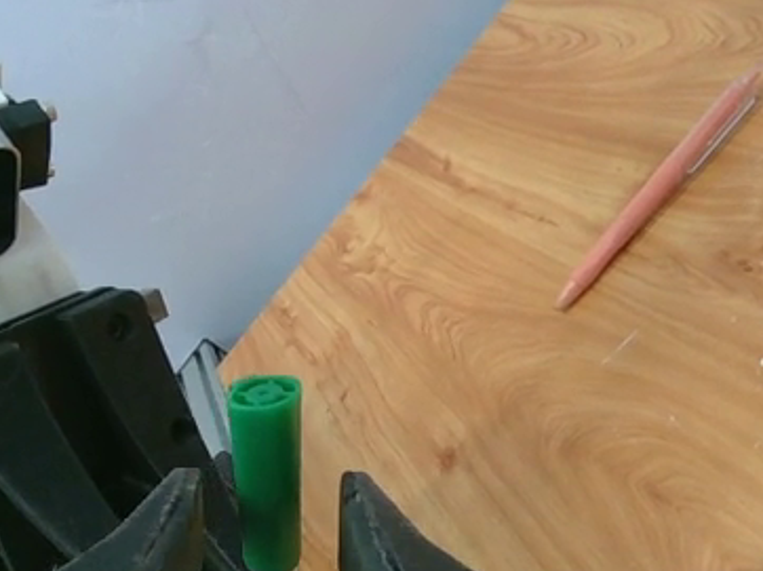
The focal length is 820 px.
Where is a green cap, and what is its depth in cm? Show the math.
Location: (266, 403)
Edge pixels: (235, 476), (300, 476)
Size in pixels = 300 - 235 = 65 px
Actual size ≈ 1.1 cm
Distance = focal length * actual size / size in pixels = 820 * 1.1 / 65 = 13.9 cm
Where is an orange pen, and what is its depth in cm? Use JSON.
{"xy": [734, 104], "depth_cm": 39.0}
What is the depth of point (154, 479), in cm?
21.0
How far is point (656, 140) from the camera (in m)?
0.438
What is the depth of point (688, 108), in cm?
43.0
